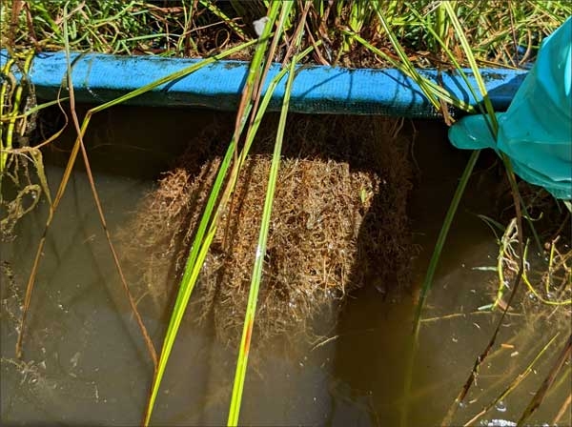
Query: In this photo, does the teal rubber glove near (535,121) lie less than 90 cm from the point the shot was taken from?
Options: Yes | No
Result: Yes
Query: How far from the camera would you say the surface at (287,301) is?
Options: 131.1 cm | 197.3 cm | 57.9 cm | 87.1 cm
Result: 87.1 cm
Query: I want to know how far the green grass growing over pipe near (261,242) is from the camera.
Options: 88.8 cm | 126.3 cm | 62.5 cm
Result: 62.5 cm
